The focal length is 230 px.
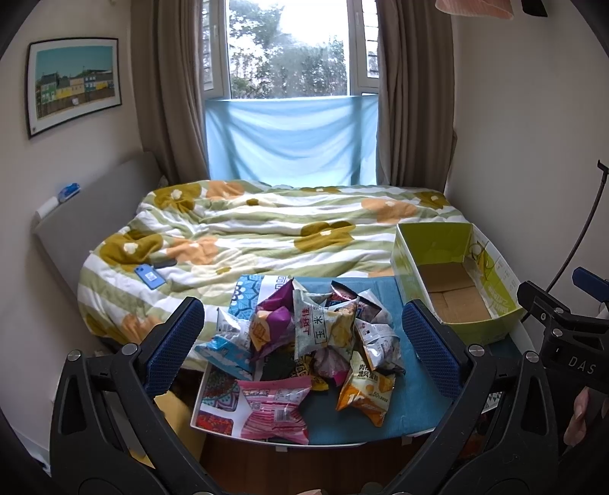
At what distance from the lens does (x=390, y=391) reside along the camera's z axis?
0.965 ft

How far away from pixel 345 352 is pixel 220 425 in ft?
0.827

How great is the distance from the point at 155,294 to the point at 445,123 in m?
1.861

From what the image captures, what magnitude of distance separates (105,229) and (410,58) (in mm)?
1973

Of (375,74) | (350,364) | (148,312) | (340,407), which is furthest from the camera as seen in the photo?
(375,74)

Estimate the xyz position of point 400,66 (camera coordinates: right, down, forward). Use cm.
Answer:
(59.2, -103.0, 108.4)

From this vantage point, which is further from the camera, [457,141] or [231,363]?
[457,141]

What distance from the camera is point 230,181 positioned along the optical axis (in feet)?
4.589

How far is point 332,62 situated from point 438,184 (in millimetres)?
1138

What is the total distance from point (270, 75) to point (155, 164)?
1016mm

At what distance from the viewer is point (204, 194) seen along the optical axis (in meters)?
1.258

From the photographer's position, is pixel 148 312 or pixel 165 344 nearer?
pixel 165 344

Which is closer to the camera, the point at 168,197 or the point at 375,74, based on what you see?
the point at 168,197

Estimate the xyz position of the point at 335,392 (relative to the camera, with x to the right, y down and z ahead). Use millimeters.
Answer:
(54, 275, 339)

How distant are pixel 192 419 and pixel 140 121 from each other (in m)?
1.748

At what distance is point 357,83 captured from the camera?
1351 millimetres

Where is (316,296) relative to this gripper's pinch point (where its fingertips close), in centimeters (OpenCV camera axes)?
(2.3, 8.6, 30.7)

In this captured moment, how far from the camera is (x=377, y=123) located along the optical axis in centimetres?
145.7

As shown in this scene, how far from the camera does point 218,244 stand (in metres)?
1.017

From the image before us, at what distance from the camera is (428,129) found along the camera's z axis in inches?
51.12

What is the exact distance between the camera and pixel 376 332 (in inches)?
13.80

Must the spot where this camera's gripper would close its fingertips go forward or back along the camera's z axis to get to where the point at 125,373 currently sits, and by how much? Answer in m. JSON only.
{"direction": "back", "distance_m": 0.081}

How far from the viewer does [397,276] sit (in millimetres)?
544

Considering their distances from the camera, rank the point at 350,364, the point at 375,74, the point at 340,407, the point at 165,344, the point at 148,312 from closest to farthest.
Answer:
the point at 165,344, the point at 340,407, the point at 350,364, the point at 148,312, the point at 375,74

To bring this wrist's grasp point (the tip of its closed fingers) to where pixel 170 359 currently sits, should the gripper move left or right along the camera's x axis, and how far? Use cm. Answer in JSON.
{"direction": "left", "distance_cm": 5.5}

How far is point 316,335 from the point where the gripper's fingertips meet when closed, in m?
0.234

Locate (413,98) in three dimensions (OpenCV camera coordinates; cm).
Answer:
(69.5, -86.7, 120.1)
